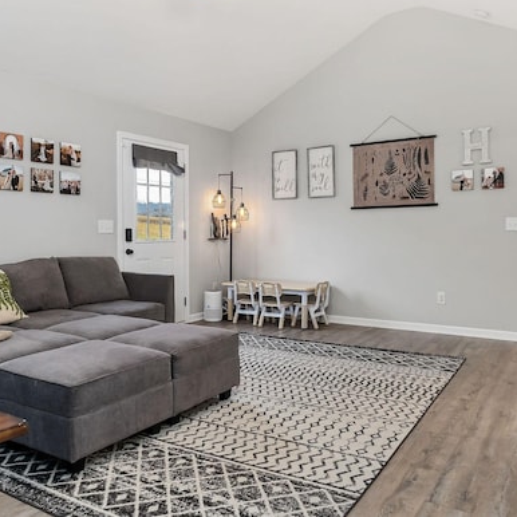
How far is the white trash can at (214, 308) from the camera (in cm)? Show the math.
Edge pixels: (213, 290), (213, 322)
Real size ≈ 37.2 cm
Size in pixels = 322 − 290 = 32 px
Focal length ≈ 500 px
Distance from the camera = focal length × real size ÷ size in pixels = 500 × 37.2 ÷ 32 = 581.2 cm
